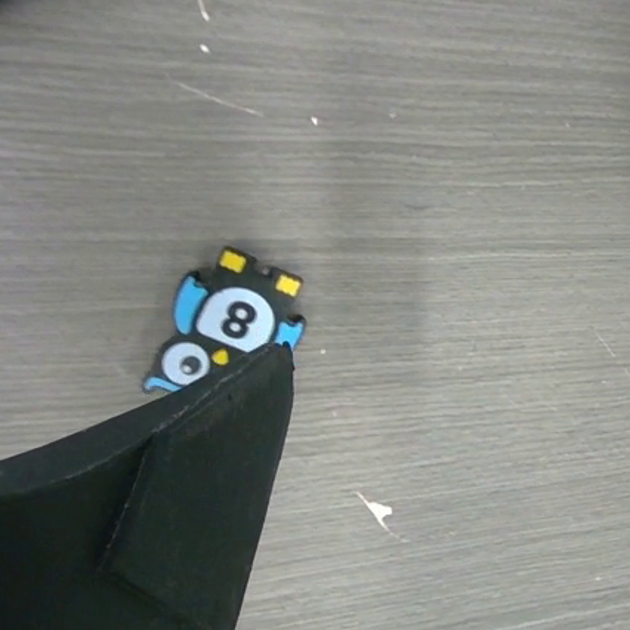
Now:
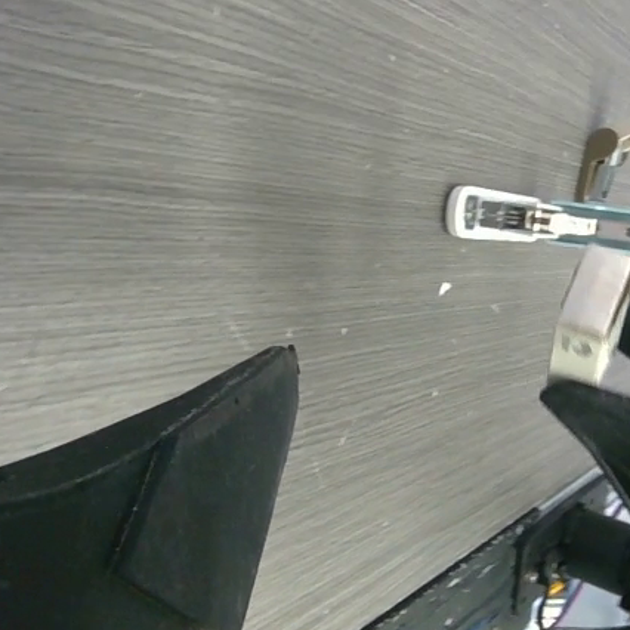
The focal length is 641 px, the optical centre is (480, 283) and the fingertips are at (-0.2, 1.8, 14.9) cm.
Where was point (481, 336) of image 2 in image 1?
out of view
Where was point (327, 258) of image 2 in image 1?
out of view
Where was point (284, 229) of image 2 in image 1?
out of view
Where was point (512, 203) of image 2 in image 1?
out of view
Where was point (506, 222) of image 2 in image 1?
out of view
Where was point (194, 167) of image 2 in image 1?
[561, 228]
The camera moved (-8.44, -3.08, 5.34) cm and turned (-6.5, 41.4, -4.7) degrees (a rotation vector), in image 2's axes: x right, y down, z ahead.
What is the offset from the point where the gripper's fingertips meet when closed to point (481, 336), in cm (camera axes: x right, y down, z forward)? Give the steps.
In image 1: out of view, so can't triangulate
Depth by eye ~ 41.6 cm
Right of the camera = (x - centre x) * depth / focal length = (481 - 480) * 41.6 / 641 = 0.1 cm
Down from the camera = (y - centre y) * depth / focal length = (336 - 283) * 41.6 / 641 = 3.4 cm
Offset = (right, down, depth) - fingertips = (0.1, 3.4, 41.6) - (-0.2, 1.8, 14.9) = (0.3, 1.6, 26.7) cm
Would the fingertips close on that exact spot? no
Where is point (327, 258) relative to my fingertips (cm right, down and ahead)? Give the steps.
In image 1: out of view, so can't triangulate
Depth by eye ~ 28.6 cm
Right of the camera = (x - centre x) * depth / focal length = (327 - 480) * 28.6 / 641 = -6.8 cm
Down from the camera = (y - centre y) * depth / focal length = (258 - 283) * 28.6 / 641 = -1.1 cm
Offset = (right, down, depth) - fingertips = (-6.8, -1.1, 28.6) - (-0.2, 1.8, 14.9) = (-6.6, -2.9, 13.7) cm
Would the fingertips close on that exact spot? no
